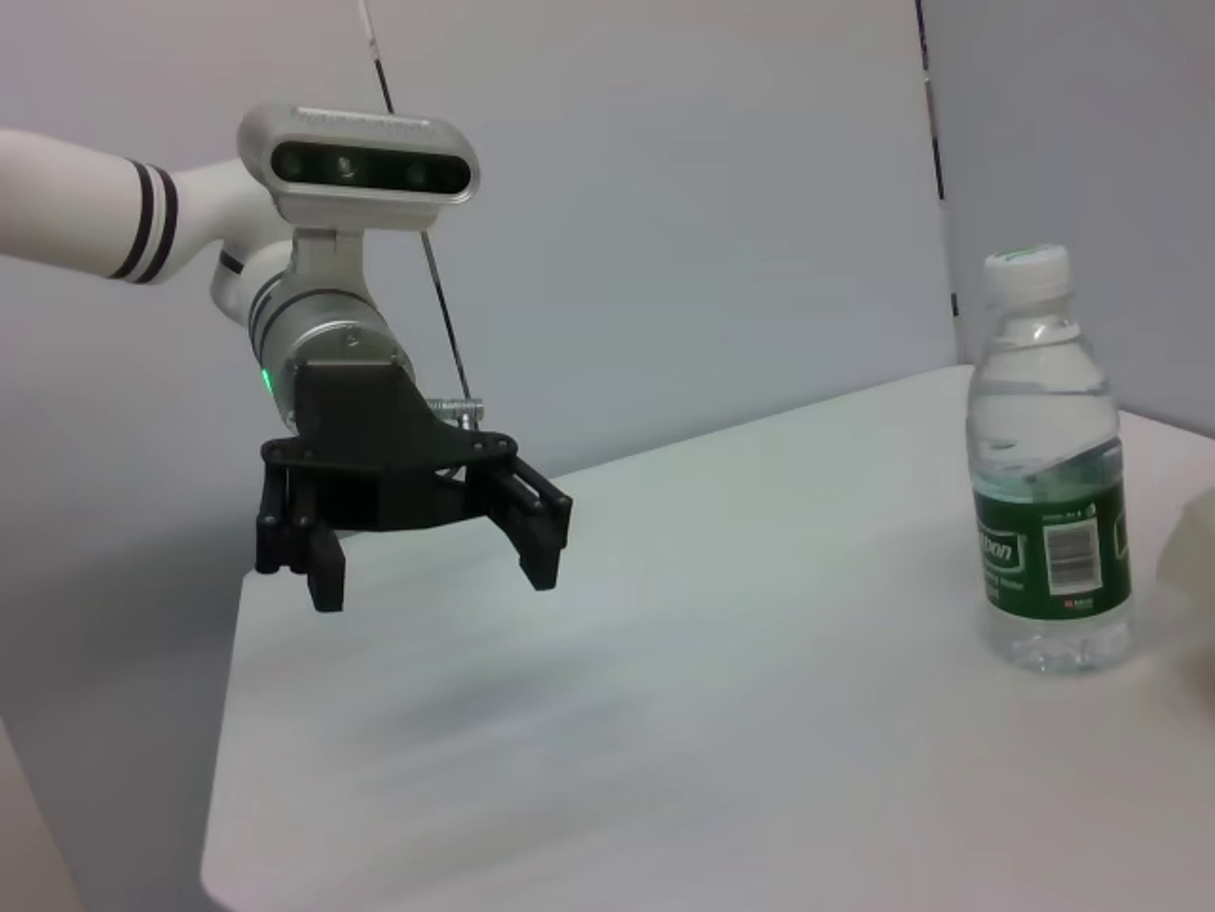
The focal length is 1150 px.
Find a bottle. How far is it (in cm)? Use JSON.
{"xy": [1045, 445], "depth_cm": 46.2}
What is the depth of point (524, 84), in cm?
82.7
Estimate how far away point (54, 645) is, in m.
0.84
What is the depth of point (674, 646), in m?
0.59
